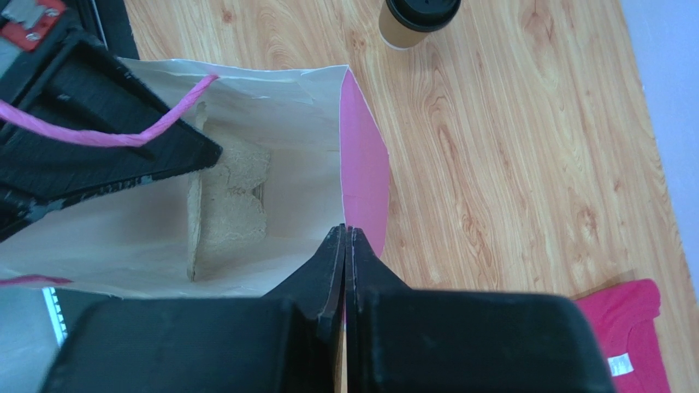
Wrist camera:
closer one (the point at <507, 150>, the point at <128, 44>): the point at <128, 44>
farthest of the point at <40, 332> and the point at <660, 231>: the point at <660, 231>
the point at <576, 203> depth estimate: 525 mm
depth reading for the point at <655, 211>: 547 mm
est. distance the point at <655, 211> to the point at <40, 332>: 862 mm
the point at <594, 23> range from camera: 537 mm
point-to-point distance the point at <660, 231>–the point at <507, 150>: 290 mm
